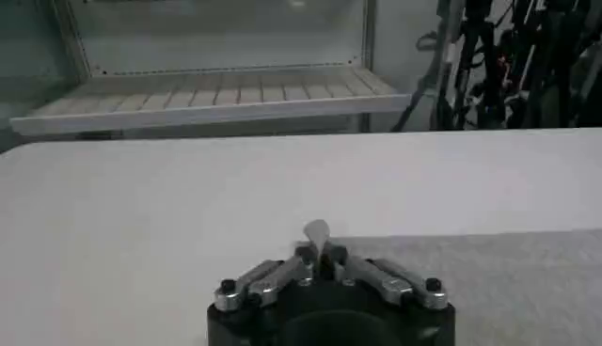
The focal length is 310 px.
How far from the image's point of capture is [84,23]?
0.902 meters

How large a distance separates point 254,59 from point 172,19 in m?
0.267

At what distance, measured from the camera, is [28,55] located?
29.38 inches

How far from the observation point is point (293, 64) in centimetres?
105.0

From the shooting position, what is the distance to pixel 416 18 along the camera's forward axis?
3.293 feet

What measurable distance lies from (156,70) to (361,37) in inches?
26.66

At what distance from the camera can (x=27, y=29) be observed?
0.753m

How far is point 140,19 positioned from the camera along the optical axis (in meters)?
0.919

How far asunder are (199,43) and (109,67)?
0.941 ft

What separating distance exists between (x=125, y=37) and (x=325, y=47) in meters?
0.626

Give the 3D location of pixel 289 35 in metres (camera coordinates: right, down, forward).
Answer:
(-0.041, -0.463, 1.009)

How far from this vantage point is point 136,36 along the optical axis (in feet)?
3.086

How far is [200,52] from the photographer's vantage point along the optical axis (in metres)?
0.987

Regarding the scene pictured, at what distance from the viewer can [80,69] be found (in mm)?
908

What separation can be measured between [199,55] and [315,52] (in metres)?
0.377

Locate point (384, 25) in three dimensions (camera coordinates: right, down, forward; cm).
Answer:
(26.5, -48.7, 99.5)

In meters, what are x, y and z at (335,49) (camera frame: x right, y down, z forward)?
(0.113, -0.432, 1.046)

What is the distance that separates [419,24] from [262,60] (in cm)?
53.2
